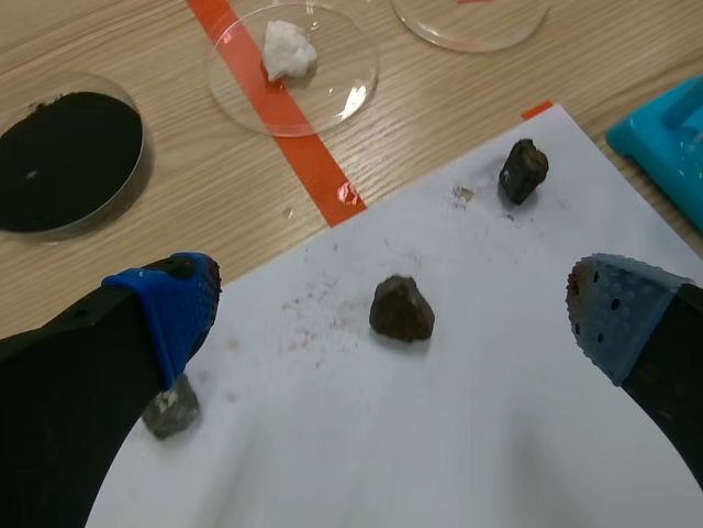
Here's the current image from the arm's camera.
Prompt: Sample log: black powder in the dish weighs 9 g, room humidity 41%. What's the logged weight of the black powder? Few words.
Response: 9 g

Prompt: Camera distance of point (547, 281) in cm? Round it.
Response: 19 centimeters

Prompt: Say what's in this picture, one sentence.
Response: A gripper with blue fingertips is open over a white sheet with a few dark rock-like chunks on it, next to clear round dishes holding a white lump and black powder on a wooden table.

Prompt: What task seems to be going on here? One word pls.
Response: Sorting

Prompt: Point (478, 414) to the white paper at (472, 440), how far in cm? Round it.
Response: 1 centimeter

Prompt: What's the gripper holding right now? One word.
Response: Nothing

